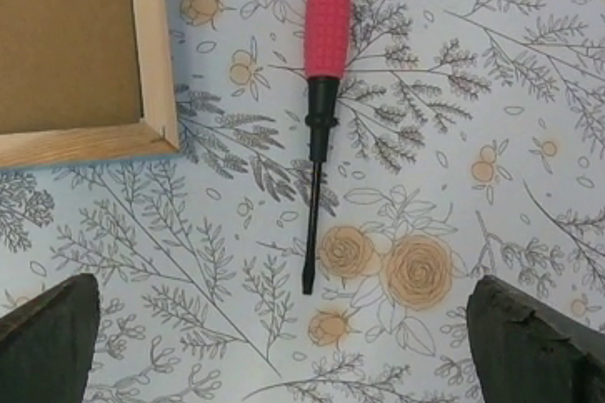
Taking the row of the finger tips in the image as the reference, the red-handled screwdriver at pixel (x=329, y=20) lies above it.
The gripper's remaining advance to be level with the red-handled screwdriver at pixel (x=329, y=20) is 191 millimetres.
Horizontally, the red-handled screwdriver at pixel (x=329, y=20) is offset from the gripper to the right.
